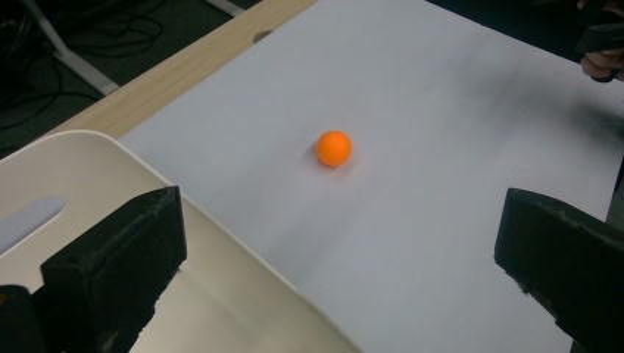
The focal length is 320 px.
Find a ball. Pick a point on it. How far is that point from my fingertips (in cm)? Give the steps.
Where the fingertips would meet: pixel (339, 197), depth ≈ 11.4 cm
Ball: pixel (334, 147), depth ≈ 34.9 cm
Forward = object depth - fingertip depth = 34.9 - 11.4 = 23.5 cm
Right of the fingertips ≈ 1.5 cm
Down from the fingertips ≈ -3.9 cm
Distance = √(forward² + right² + down²) = √(23.5² + 1.5² + (-3.9)²) = 23.9 cm
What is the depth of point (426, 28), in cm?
53.9
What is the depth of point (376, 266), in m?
0.319
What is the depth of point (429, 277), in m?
0.314
